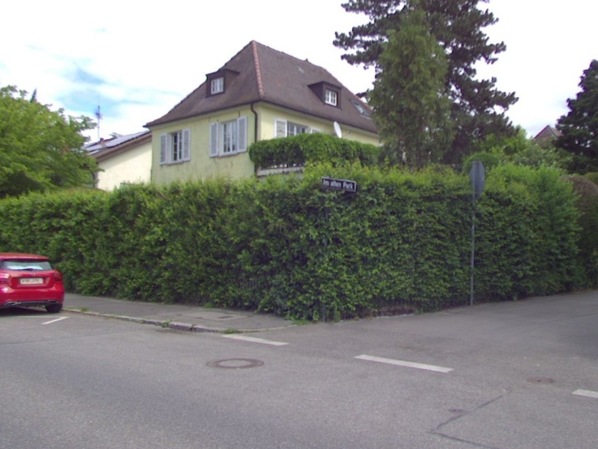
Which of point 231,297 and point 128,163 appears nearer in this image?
point 231,297

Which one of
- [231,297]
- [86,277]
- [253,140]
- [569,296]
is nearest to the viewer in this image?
[231,297]

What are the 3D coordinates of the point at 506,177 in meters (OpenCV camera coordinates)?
(6.11, -1.35, 16.18)

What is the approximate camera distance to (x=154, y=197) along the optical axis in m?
16.0

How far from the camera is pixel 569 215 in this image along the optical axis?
15.6 metres

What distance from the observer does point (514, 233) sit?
14350 mm

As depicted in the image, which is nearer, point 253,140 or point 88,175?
point 253,140

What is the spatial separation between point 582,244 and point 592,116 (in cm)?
2574

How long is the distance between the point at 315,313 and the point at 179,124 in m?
18.1

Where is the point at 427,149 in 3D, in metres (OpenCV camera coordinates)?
(3.80, -2.15, 16.29)

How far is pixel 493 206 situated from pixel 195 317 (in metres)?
7.95

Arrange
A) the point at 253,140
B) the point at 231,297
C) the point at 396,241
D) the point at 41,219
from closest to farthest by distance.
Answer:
the point at 396,241, the point at 231,297, the point at 41,219, the point at 253,140

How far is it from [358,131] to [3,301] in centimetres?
1936

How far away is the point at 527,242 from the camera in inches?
577

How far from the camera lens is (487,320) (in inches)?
445

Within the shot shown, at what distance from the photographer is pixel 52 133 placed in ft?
91.0

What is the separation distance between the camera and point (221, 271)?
43.9 feet

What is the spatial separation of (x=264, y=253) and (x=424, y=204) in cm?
383

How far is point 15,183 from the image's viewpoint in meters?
27.8

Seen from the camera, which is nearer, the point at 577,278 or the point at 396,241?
the point at 396,241

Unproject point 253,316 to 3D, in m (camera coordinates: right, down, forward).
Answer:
(-0.97, 1.93, 12.15)

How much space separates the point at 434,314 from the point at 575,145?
32.3 metres

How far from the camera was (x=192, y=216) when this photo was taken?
1412 cm
